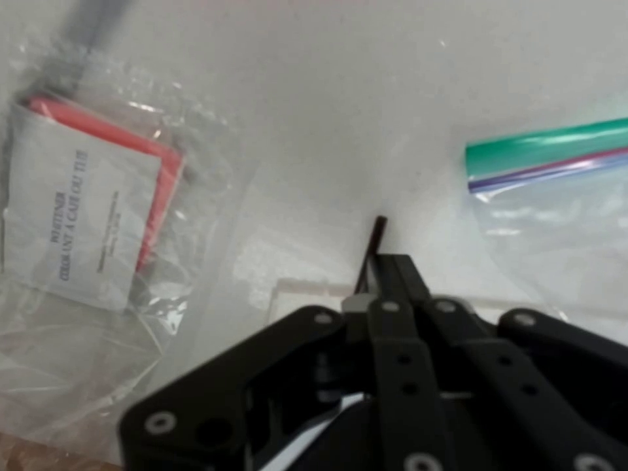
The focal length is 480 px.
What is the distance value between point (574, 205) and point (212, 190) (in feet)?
0.41

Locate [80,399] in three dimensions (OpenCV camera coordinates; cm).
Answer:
(-9.4, 6.6, 19.1)

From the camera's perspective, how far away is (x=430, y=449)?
0.07 meters

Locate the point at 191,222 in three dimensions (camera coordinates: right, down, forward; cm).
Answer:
(-4.1, -0.4, 15.7)

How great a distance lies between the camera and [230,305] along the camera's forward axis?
18.3cm

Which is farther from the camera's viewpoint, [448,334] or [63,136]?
[63,136]

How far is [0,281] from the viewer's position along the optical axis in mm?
164

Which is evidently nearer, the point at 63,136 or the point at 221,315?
the point at 63,136

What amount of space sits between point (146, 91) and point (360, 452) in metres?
0.11

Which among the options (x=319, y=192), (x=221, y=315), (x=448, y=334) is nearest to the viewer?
(x=448, y=334)

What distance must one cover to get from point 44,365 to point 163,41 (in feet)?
0.42

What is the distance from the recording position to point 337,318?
0.12 m

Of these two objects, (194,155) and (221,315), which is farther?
(221,315)

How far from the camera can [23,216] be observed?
0.490 ft

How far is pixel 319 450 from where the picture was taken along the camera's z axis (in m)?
0.08

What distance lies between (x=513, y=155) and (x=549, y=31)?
3.7 centimetres

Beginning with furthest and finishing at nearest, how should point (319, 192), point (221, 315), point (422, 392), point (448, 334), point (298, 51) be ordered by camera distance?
point (221, 315)
point (319, 192)
point (298, 51)
point (448, 334)
point (422, 392)

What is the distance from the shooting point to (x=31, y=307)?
169 millimetres

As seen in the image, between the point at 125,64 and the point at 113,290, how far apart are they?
7.5 cm

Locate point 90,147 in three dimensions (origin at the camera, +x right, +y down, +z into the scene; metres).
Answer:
(-0.065, -0.026, 0.138)

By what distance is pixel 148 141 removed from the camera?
0.468 feet

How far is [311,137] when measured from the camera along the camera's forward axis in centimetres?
15.0

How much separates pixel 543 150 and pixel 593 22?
0.125ft
